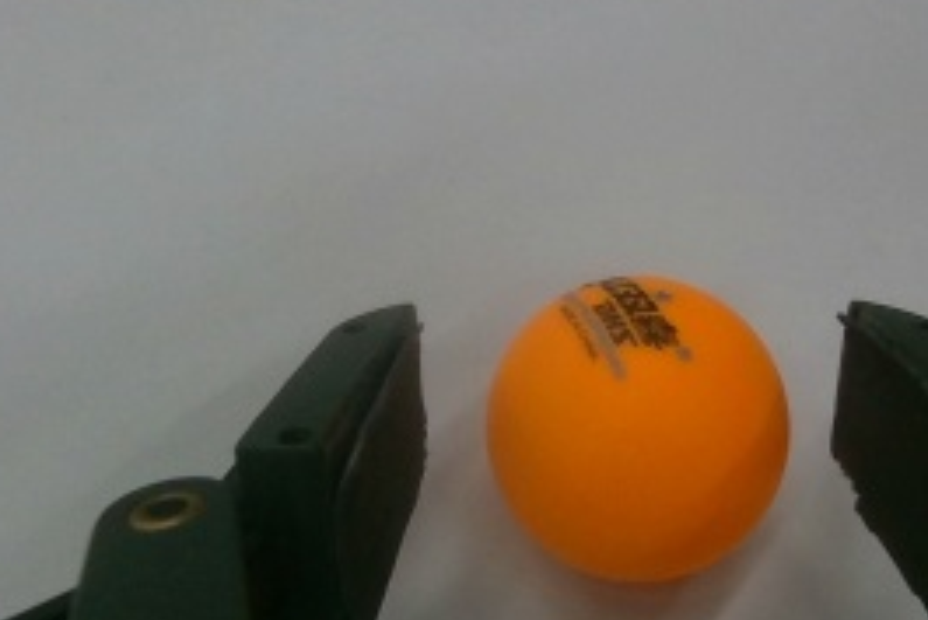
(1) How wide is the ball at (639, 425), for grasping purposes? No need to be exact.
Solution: I'd estimate 4 centimeters.
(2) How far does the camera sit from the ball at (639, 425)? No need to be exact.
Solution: It's roughly 9 centimeters from the lens.
